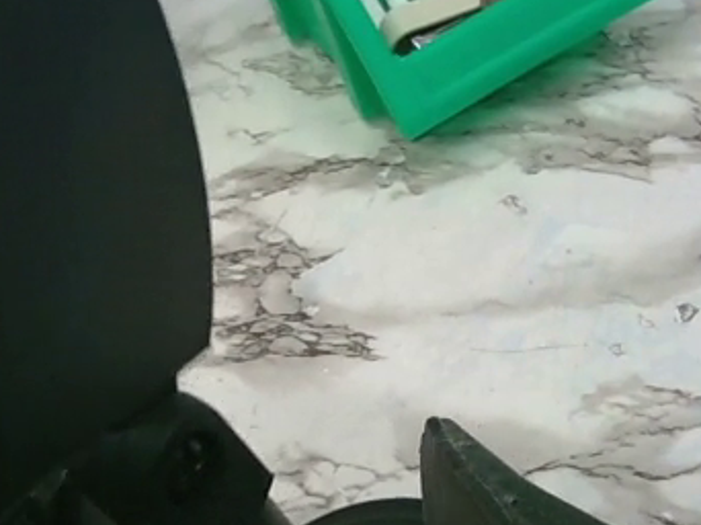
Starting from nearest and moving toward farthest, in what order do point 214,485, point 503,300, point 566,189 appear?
point 214,485 → point 503,300 → point 566,189

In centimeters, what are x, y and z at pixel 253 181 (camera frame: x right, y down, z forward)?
(-4.5, -3.7, 37.5)

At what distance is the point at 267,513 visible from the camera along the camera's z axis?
0.129m

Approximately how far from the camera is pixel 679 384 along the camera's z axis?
0.815 ft

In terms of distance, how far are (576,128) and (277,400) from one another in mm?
164

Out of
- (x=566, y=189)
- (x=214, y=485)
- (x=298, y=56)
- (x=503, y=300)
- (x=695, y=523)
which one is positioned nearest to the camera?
(x=214, y=485)

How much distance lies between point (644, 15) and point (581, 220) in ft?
0.399

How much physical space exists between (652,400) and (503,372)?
47 mm

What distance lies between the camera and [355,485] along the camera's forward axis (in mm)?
256

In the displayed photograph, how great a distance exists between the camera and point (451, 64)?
320 mm

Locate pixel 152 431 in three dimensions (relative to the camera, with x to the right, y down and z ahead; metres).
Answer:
(-0.027, 0.023, 0.105)

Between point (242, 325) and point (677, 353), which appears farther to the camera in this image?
point (242, 325)

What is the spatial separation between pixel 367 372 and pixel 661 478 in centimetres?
10.2

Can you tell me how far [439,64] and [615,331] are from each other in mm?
123

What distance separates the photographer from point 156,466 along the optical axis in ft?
0.343

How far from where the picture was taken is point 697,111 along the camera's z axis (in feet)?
1.055

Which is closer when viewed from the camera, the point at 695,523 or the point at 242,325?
the point at 695,523

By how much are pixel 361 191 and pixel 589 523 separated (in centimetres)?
26.3

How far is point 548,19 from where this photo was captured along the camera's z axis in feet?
1.071

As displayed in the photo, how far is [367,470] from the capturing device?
0.848 ft

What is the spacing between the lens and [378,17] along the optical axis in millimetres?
411

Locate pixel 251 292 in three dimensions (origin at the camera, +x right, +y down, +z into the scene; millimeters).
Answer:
(-41, 12, 328)

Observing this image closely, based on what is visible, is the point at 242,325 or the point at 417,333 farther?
the point at 242,325
